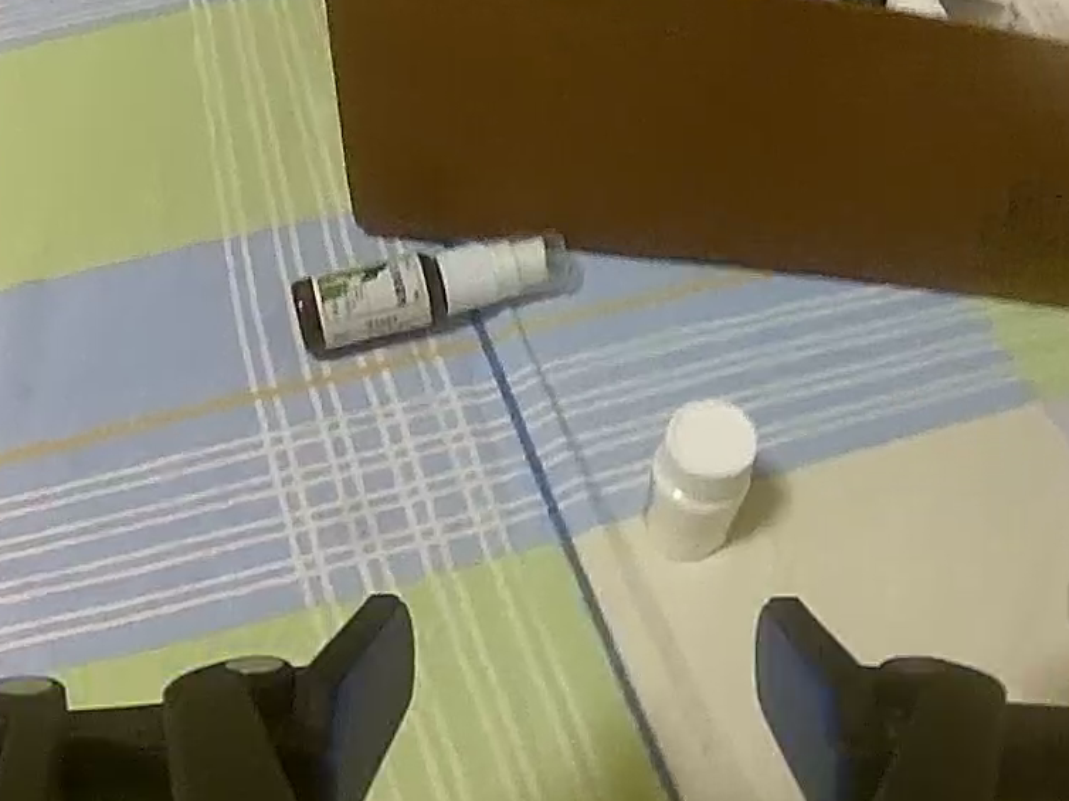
Query: The brown box at (797, 128) sits toward which compass direction, west or east, if this photo was taken with the camera level and looking north?
Result: east
Query: When shrinking the frame from the right edge only, which survives the crop longest, the dark spray bottle at (417, 294) or the white pill bottle at (698, 478)?
Result: the dark spray bottle
Query: Held at the same distance in front of a wrist camera, which would block less of the view, the white pill bottle at (698, 478) or the brown box at (797, 128)?
Result: the white pill bottle
Query: After the white pill bottle at (698, 478) and the dark spray bottle at (417, 294) trade places, the dark spray bottle at (417, 294) ends up on which side of where it started in the image, right or left?
Result: right
Query: If only a small saucer is free to put one down on, which would fit on it more easily, the brown box at (797, 128) or the white pill bottle at (698, 478)?
Result: the white pill bottle
